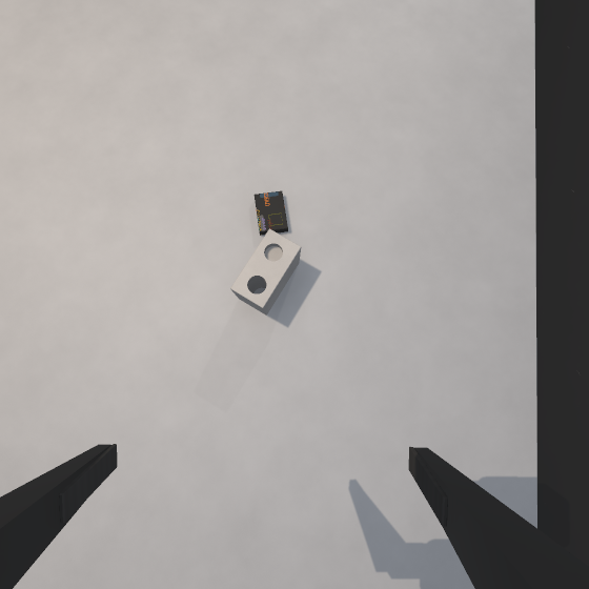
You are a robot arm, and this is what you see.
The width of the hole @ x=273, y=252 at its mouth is 1.9 cm.
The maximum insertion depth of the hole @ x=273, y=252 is 0.8 cm.
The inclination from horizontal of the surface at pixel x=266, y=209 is 0 deg.
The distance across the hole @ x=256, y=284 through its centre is 1.9 cm.
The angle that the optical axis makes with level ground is 79 deg.
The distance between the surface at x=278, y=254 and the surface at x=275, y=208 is 8.1 cm.
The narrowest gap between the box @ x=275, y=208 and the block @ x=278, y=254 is 1.7 cm.
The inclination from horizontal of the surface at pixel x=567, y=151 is 90 deg.
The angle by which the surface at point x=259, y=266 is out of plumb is 90 deg.
